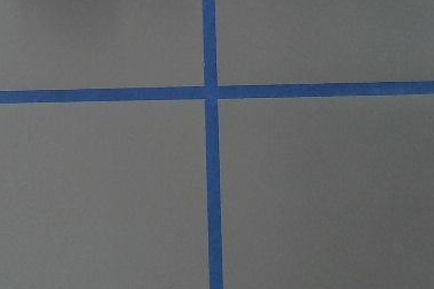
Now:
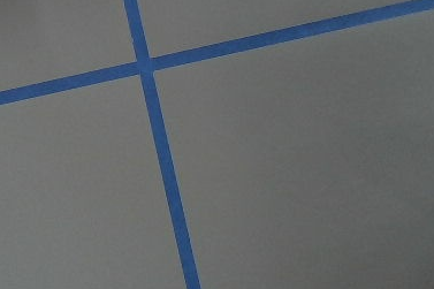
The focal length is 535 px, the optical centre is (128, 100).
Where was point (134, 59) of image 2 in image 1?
[202, 83]
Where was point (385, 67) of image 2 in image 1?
out of view
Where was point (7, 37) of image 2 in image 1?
[85, 39]
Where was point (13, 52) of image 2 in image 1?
[87, 54]
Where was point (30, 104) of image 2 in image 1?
[94, 107]
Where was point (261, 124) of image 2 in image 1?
[316, 172]
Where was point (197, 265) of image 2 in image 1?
out of view
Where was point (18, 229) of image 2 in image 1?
[59, 224]
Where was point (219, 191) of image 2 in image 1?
[260, 229]
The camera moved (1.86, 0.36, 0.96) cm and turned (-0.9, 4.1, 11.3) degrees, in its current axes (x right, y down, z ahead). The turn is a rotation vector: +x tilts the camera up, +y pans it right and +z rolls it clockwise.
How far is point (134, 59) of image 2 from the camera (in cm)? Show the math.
Same point in image 1: (202, 83)
Lens distortion: small
With the camera's turn undone = (202, 83) rotated by (0.9, -4.1, -11.3) degrees = (158, 64)
Shift in x = 158 − 134 = 24 px
Pixels from centre = 158 − 128 = 30 px
Depth = (focal length × move right − pixels from centre × move ahead) / shift = (535 × 1.86 − 30 × 0.96) / 24 = (995.1 − 28.8) / 24 = 966.3 / 24 = 40.3 cm
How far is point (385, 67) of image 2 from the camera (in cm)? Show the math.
Same point in image 1: out of view, so can't triangulate
Depth by eye ≈ 39.1 cm
